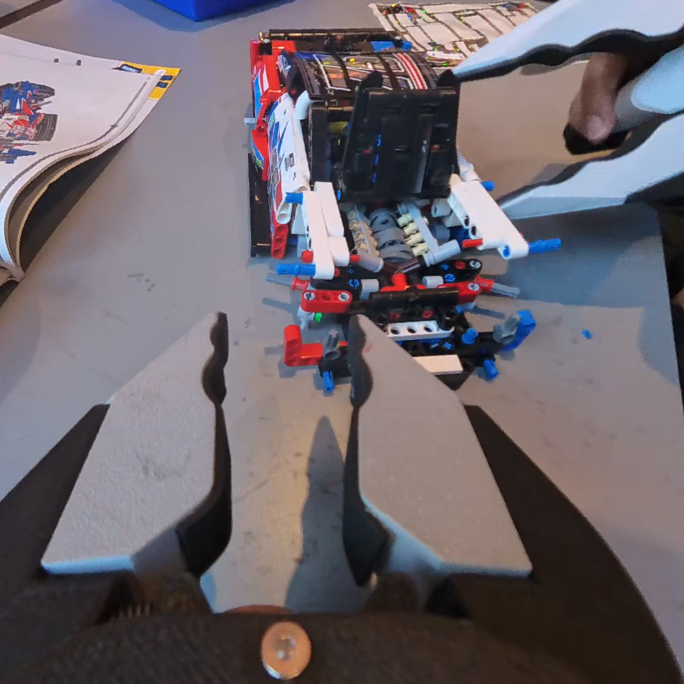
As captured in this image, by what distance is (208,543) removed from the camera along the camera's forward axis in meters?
0.069

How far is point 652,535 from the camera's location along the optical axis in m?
0.184

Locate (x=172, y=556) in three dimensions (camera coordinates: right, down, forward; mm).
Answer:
(-27, 34, 62)

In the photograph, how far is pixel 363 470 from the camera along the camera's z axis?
0.254 ft

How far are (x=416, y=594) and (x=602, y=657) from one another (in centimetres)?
2.3

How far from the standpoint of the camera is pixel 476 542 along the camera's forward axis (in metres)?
0.068

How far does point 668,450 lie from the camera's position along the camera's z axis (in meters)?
0.209

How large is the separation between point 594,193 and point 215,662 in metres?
0.241

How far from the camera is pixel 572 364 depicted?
23.1cm

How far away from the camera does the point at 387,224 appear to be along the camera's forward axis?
227mm

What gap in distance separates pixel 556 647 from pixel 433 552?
18 millimetres

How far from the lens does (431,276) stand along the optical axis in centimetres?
21.2

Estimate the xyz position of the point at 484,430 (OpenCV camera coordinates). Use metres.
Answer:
(0.028, 0.019, 0.090)

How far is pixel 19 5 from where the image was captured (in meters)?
0.402

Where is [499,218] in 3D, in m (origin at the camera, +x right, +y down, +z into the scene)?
(0.068, -0.055, 0.203)
